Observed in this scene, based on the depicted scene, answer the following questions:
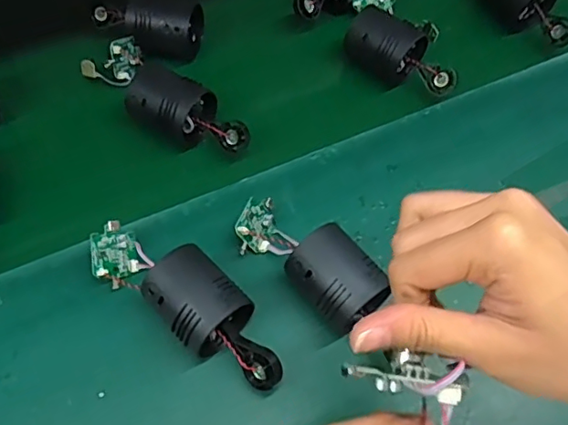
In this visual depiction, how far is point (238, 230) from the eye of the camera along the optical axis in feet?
1.428

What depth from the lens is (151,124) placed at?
0.510 metres

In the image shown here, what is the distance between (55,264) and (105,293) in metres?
0.051

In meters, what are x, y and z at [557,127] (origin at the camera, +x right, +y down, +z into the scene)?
(0.264, -0.082, 0.529)

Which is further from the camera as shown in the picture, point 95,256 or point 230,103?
point 230,103

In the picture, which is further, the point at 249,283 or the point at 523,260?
the point at 249,283

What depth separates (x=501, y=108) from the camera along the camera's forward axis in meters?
0.538

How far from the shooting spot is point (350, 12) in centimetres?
61.1

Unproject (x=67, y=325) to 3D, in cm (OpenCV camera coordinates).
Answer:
(-16.7, 8.7, 42.1)

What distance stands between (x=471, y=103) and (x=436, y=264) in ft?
1.241

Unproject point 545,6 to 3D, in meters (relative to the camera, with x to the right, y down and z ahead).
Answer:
(0.288, -0.227, 0.604)

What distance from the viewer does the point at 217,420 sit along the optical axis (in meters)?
0.390

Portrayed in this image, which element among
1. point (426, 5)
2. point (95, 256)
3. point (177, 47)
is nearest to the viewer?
point (95, 256)

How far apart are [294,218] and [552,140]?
26.3 cm

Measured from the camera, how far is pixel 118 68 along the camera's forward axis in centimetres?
54.6

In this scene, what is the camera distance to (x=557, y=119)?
0.531 m

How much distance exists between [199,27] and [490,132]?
32.3cm

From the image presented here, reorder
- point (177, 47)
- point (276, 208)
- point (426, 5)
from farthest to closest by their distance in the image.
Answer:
1. point (426, 5)
2. point (177, 47)
3. point (276, 208)

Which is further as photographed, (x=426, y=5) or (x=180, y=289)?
(x=426, y=5)

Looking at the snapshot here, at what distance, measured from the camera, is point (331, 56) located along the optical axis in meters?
0.623

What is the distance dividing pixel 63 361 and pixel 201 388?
10.4cm

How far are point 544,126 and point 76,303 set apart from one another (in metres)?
0.455

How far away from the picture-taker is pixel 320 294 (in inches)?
15.69
